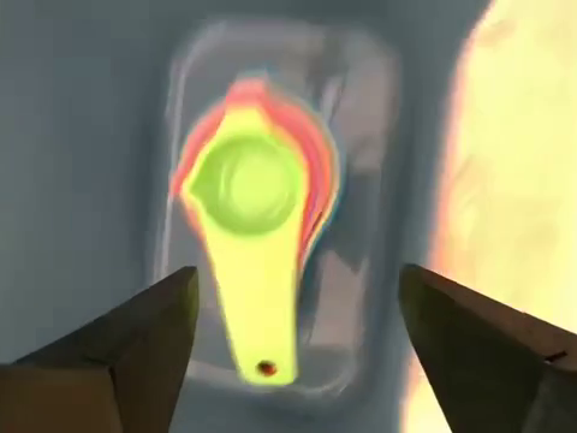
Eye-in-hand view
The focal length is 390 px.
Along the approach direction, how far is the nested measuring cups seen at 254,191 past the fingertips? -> About 63 millimeters, forward only.
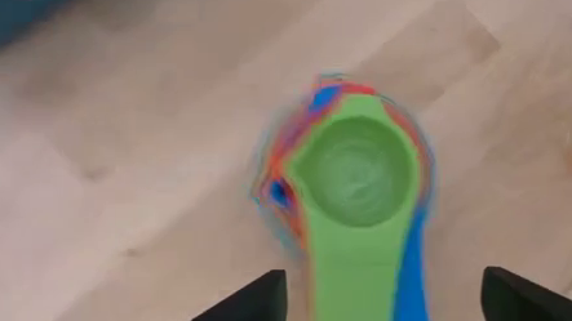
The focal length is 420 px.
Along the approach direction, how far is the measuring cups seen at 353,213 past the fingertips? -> About 76 millimeters, forward only.
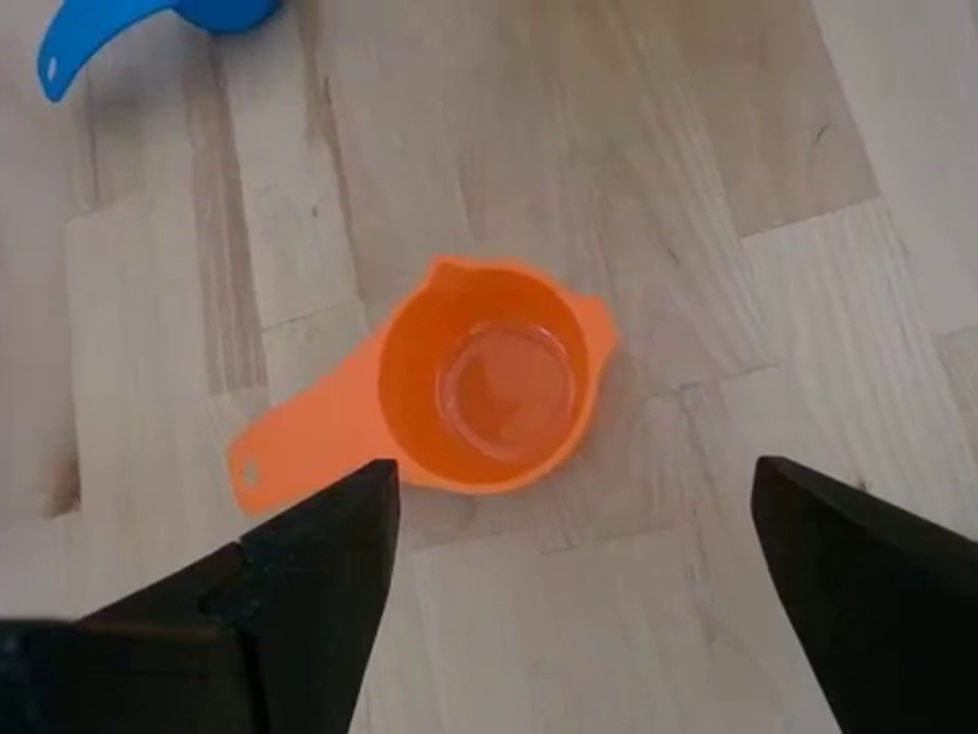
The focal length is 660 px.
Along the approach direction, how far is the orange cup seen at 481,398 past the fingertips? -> About 124 millimeters, forward only.
